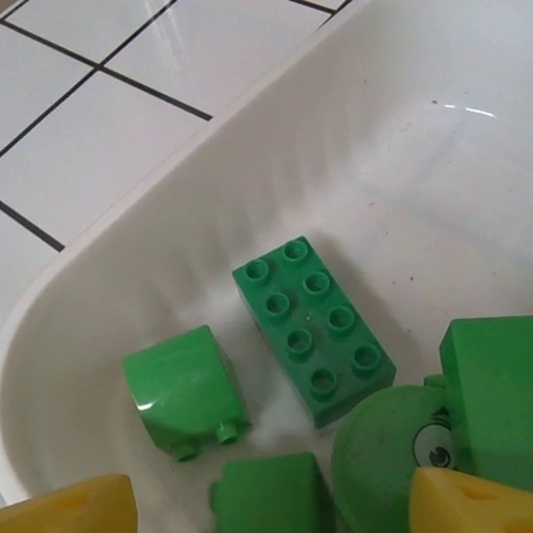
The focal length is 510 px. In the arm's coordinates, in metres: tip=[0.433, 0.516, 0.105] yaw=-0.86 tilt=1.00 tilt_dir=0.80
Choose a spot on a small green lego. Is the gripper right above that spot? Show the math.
Small green lego: at (272, 525)
Where the gripper would land: (285, 521)
Gap right in the image ≈ -0.003 m
Gap up in the image ≈ -0.001 m
Image right, in the arm's axes = (cos(yaw), sin(yaw)) = (cos(-0.86), sin(-0.86)) = (0.652, -0.758)
Image up, in the arm's axes = (-sin(yaw), cos(yaw)) = (0.758, 0.652)
Move = gap right · image right + gap up · image up = -0.003 · (0.652, -0.758) + (-0.001) · (0.758, 0.652) = (-0.003, 0.002) m
Target = tip + move = (0.433, 0.516) + (-0.003, 0.002) = (0.430, 0.518) m
Distance to move = √((-0.003)² + 0.002²) = 0.004 m
Lined up (within 0.02 m)? 0.004 < 0.02, so yes
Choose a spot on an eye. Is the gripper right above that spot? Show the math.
Eye: at (433, 443)
Where the gripper would land: (285, 521)
Gap right in the image ≈ 0.034 m
Gap up in the image ≈ 0.013 m
Image right, in the arm's axes = (cos(yaw), sin(yaw)) = (cos(-0.86), sin(-0.86)) = (0.652, -0.758)
Image up, in the arm's axes = (-sin(yaw), cos(yaw)) = (0.758, 0.652)
Move = gap right · image right + gap up · image up = 0.034 · (0.652, -0.758) + 0.013 · (0.758, 0.652) = (0.032, -0.017) m
Target = tip + move = (0.433, 0.516) + (0.032, -0.017) = (0.465, 0.499) m
Distance to move = √(0.032² + (-0.017)²) = 0.036 m
Lined up (within 0.02 m)? 0.036 ≥ 0.02, so no
